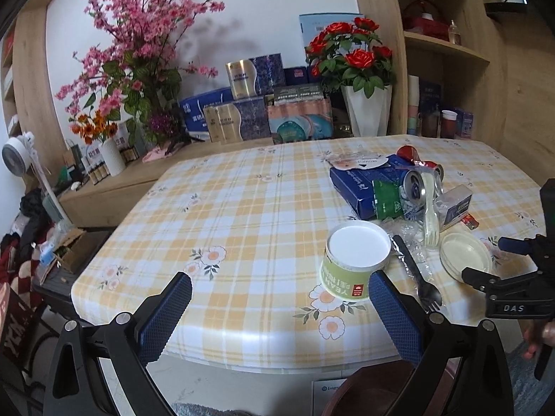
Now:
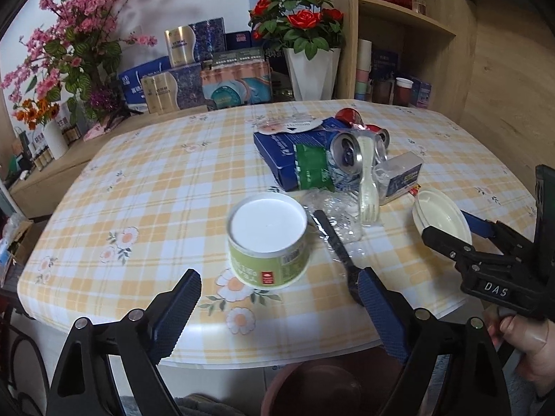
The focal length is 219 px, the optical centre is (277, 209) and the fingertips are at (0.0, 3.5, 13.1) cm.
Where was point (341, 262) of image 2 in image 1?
[414, 277]
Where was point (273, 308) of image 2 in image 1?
[360, 316]
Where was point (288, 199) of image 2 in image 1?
[373, 226]
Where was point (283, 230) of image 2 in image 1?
[372, 251]
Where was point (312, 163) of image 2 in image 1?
[386, 196]
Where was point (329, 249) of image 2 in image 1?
[405, 267]
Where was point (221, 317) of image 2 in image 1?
[314, 325]
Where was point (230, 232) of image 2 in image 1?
[329, 251]
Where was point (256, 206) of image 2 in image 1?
[348, 231]
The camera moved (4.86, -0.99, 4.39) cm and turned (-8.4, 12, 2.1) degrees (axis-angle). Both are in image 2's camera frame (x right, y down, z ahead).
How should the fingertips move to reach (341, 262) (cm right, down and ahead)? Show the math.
Same point in image 1: (414, 277)
Lens distortion: too large to triangulate
Estimated depth ≈ 21.2 cm
Right of the camera ≈ 6.5 cm
Down from the camera ≈ 5.4 cm
Offset = (right, down, depth) - fingertips = (6.5, 5.4, 21.2) - (0.0, 3.5, 13.1) = (6.5, 1.9, 8.1) cm
Between the fingers? no
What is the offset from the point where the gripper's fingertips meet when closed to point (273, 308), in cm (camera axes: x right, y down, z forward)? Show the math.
Same point in image 1: (360, 316)
Lens distortion: too large to triangulate
Estimated depth ≈ 18.1 cm
Right of the camera ≈ -0.4 cm
Down from the camera ≈ 8.8 cm
Offset = (right, down, depth) - fingertips = (-0.4, 8.8, 18.1) - (0.0, 3.5, 13.1) = (-0.4, 5.3, 5.0) cm
Between the fingers? no
